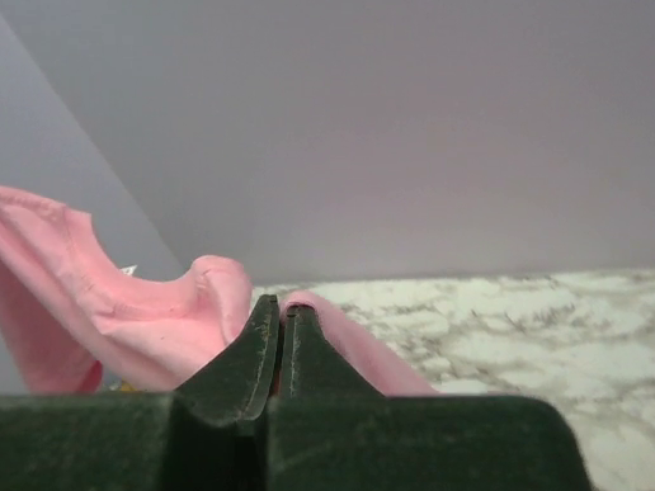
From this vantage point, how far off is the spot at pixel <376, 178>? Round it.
Close to 0.82 m.

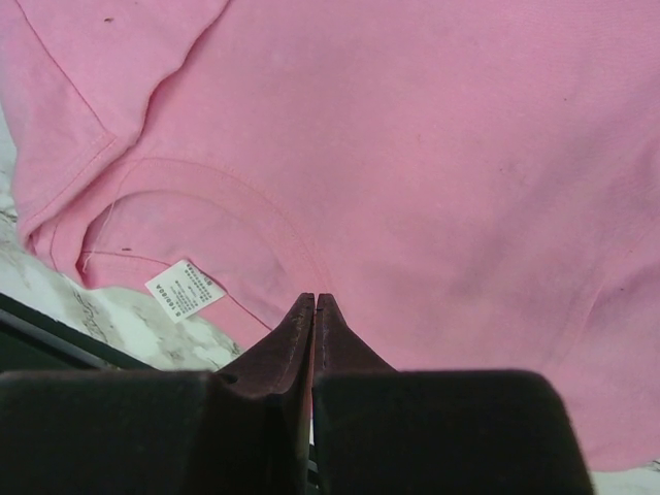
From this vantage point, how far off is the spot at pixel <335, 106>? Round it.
Close to 0.19 m.

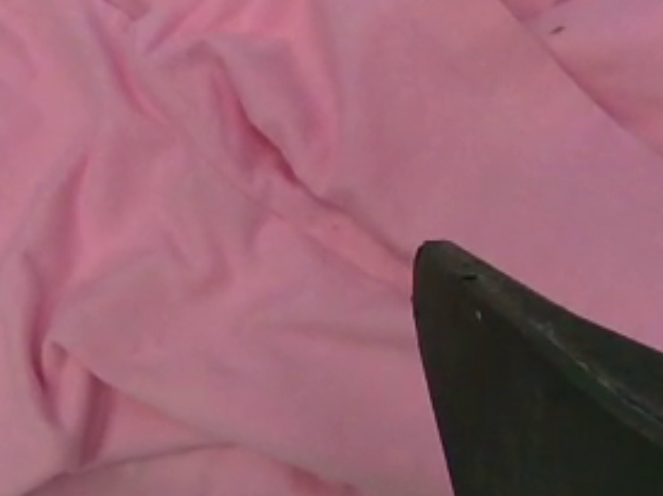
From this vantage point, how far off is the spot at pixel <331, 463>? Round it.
Close to 0.28 m.

